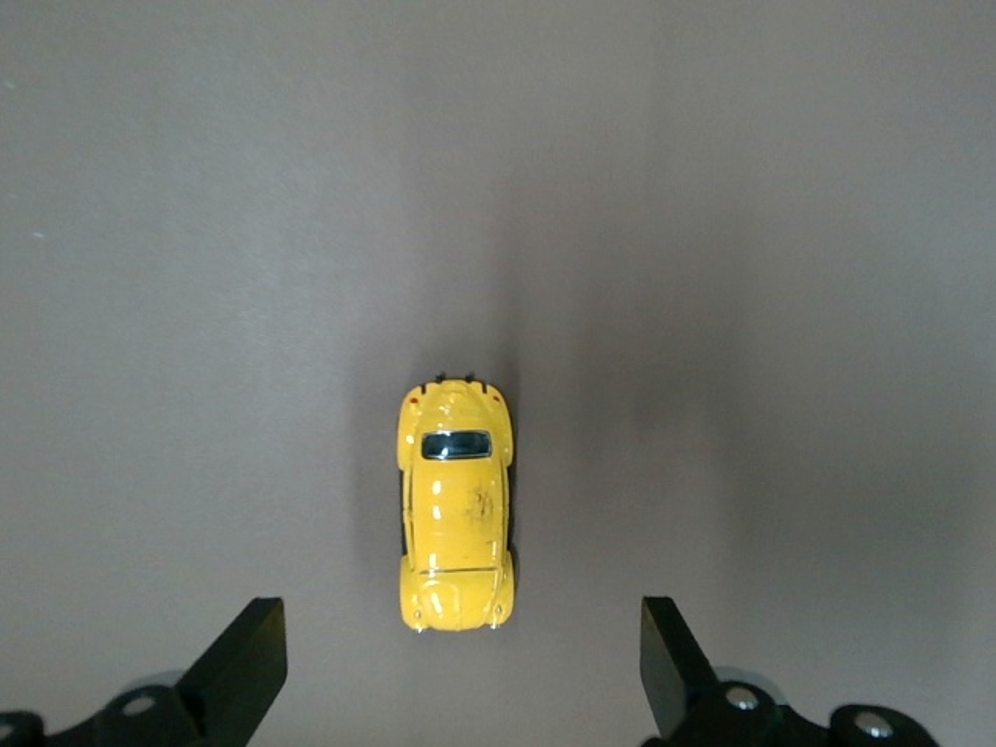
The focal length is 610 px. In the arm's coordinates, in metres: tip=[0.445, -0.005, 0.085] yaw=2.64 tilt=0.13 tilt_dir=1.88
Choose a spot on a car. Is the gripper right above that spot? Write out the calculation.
Car: at (455, 505)
Spot straight below the gripper: (459, 519)
Gap right in the image ≈ -0.002 m
Gap up in the image ≈ 0.006 m
Image right, in the arm's axes = (cos(yaw), sin(yaw)) = (cos(2.64), sin(2.64)) = (-0.877, 0.481)
Image up, in the arm's axes = (-sin(yaw), cos(yaw)) = (-0.481, -0.877)
Move = gap right × image right + gap up × image up = -0.002 × (-0.877, 0.481) + 0.006 × (-0.481, -0.877) = (-0.001, -0.006) m
Target = tip + move = (0.445, -0.005) + (-0.001, -0.006) = (0.444, -0.011) m
Length of the move = √((-0.001)² + (-0.006)²) = 0.006 m
Lined up (within 0.02 m)? 0.006 < 0.02, so yes
